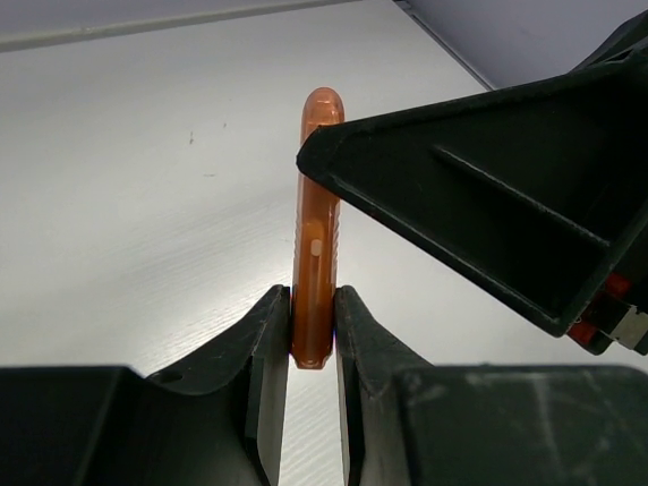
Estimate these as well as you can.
Can you estimate how far the surface at (446, 134) is from the surface at (152, 14) in mm? No need to be exact. Digits only.

617

What is the distance between the camera and the surface at (391, 15) in mm? No need to be exact. Digits only.

724

Give the depth of the surface at (17, 318) relative to the camera. Answer in mm. No need to be exact. Digits only.

340

Please compute the straight-line distance between the surface at (17, 318) and the surface at (257, 54). Answer in mm. No need to be exact. Digits only.

420

What's the spatial distance between the surface at (391, 15) and the surface at (418, 237) in mm? No need to be exact. Digits only.

723

in the picture how much farther away the surface at (152, 14) is than the surface at (446, 134)
Answer in mm. No need to be exact. Digits only.

484

the surface at (257, 54) further than 800 millimetres from cam

no

Which of the surface at (418, 237) and the surface at (104, 56) is at the greater distance from the camera?

surface at (104, 56)

